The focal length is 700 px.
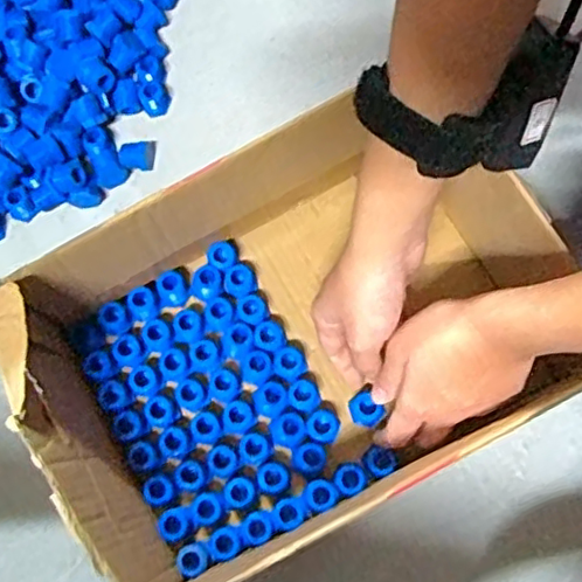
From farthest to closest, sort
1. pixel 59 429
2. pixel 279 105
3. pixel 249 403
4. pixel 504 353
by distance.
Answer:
pixel 279 105, pixel 249 403, pixel 59 429, pixel 504 353

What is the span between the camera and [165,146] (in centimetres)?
55.2

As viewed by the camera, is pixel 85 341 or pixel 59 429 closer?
pixel 59 429

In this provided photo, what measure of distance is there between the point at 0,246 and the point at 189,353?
181 millimetres

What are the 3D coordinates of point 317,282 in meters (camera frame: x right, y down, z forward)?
(0.019, -0.006, 0.519)

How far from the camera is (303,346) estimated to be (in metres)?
0.505

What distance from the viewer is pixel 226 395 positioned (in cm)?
48.0

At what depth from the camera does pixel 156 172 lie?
548 millimetres

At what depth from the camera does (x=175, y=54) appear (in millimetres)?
575

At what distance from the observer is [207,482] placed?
0.464m

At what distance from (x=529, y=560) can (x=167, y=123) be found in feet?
1.364

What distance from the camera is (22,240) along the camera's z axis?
1.762 ft

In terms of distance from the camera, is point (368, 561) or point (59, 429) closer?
point (59, 429)

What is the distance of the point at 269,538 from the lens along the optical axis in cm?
44.4

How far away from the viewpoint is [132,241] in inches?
17.06

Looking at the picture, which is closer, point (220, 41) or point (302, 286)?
point (302, 286)

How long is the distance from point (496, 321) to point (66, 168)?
0.330 meters

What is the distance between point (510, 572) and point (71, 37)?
1.634 feet

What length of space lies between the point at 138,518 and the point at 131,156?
0.894 feet

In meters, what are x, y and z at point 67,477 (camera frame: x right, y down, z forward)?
(-0.124, 0.103, 0.378)

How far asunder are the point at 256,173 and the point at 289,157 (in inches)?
0.94

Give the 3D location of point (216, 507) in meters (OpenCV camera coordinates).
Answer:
(-0.050, 0.144, 0.459)

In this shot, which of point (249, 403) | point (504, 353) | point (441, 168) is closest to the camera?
point (441, 168)
